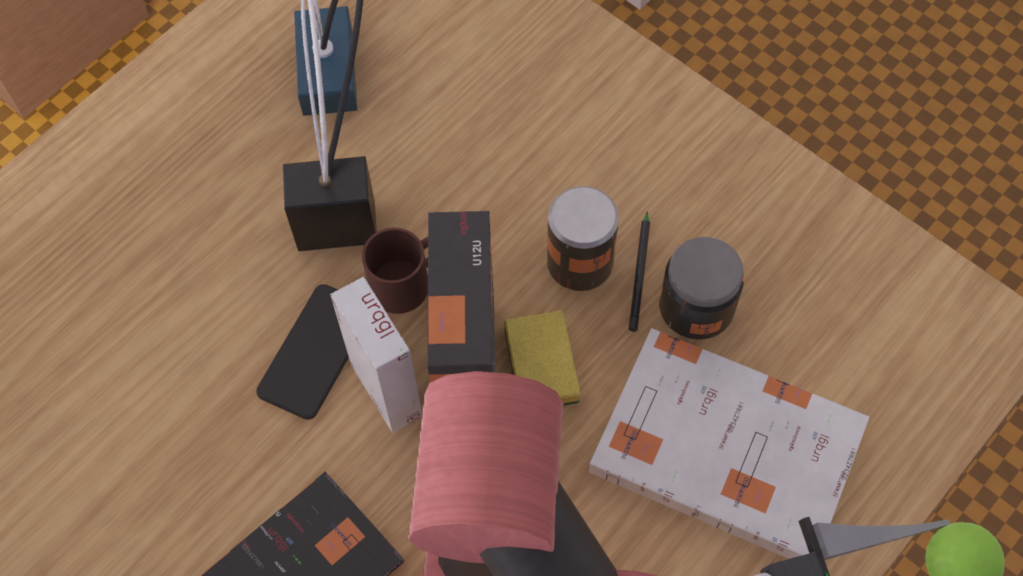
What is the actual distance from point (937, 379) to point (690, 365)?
268 millimetres

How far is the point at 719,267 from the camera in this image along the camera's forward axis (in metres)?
1.413

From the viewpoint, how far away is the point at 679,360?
4.719 feet

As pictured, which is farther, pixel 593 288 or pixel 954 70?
pixel 954 70

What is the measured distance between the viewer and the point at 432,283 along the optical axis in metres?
1.286

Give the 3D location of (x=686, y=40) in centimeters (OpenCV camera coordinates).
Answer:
(35.3, -49.9, 275.3)

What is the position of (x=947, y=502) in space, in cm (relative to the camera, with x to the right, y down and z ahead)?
(74.3, 36.5, 232.6)

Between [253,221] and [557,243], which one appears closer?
[557,243]

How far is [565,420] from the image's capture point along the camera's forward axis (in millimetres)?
1441

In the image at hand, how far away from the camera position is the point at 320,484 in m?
1.403

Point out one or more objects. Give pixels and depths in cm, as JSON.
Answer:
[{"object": "phone", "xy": [307, 359], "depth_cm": 146.6}, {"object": "book", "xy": [728, 444], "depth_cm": 139.7}]

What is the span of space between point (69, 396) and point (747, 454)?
2.356 ft

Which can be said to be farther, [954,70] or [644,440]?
[954,70]

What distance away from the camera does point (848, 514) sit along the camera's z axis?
139.3cm

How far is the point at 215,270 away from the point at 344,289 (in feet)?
0.884

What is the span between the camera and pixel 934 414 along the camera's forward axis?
4.723 ft

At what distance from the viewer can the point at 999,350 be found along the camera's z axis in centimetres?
147.1

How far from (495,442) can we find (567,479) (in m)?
0.484
